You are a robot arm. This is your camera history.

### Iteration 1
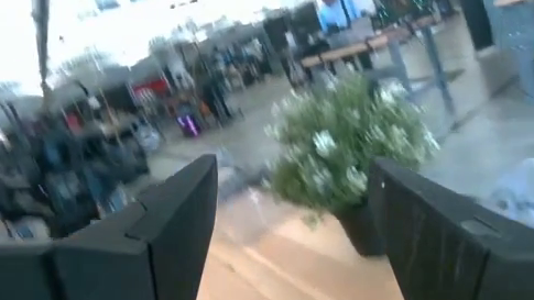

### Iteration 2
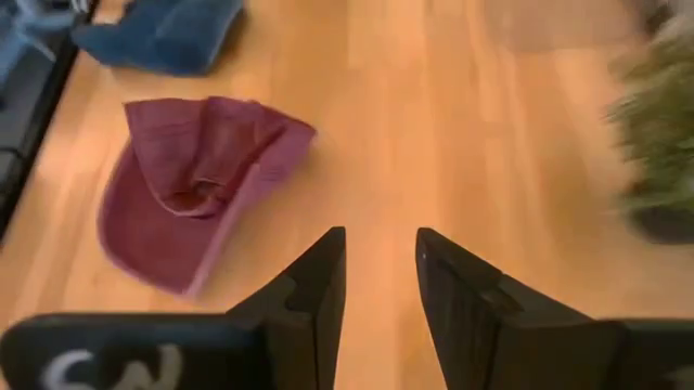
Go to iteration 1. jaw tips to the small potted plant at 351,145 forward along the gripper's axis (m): 0.244
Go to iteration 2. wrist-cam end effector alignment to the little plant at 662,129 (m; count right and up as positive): +0.180, +0.019
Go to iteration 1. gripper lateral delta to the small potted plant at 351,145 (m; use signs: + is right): +0.083
